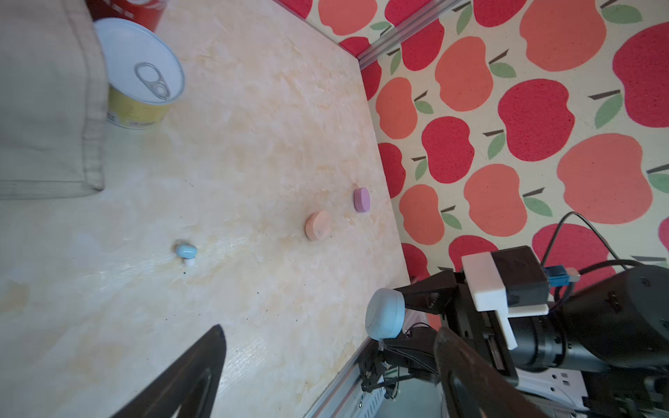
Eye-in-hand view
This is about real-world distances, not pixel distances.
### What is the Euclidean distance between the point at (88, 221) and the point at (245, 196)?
about 16.7 cm

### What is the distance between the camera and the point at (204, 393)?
about 8.2 cm

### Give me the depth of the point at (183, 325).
about 25.9 cm

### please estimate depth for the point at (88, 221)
about 21.7 cm

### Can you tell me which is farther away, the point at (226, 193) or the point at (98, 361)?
the point at (226, 193)

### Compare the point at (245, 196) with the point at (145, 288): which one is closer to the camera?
the point at (145, 288)

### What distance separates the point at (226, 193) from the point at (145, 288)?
about 13.7 cm

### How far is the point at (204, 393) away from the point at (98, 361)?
about 21.2 cm

